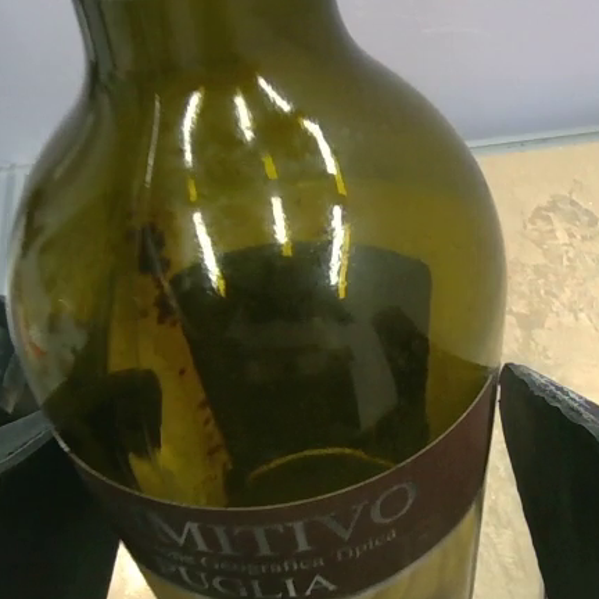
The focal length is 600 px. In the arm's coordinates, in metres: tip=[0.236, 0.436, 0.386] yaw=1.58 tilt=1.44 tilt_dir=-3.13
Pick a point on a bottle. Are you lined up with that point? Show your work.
Bottle: pixel (258, 296)
Where the gripper would land if it went straight down: (321, 411)
Error right in the image: about -0.008 m
Error up in the image: about -0.023 m (measured parallel to the ground, though from here the point appears above the landing spot)
Image right, in the arm's axes = (cos(yaw), sin(yaw)) = (cos(1.58), sin(1.58)) = (-0.009, 1.000)
Image up, in the arm's axes = (-sin(yaw), cos(yaw)) = (-1.000, -0.009)
Move = error right * image right + error up * image up = -0.008 * (-0.009, 1.000) + (-0.023) * (-1.000, -0.009) = (0.023, -0.008) m
Goal = tip + move = (0.236, 0.436) + (0.023, -0.008) = (0.259, 0.428) m
Length of the move = sqrt(0.023^2 + (-0.008)^2) = 0.024 m
Lined up (within 0.02 m)? 0.024 >= 0.02, so no
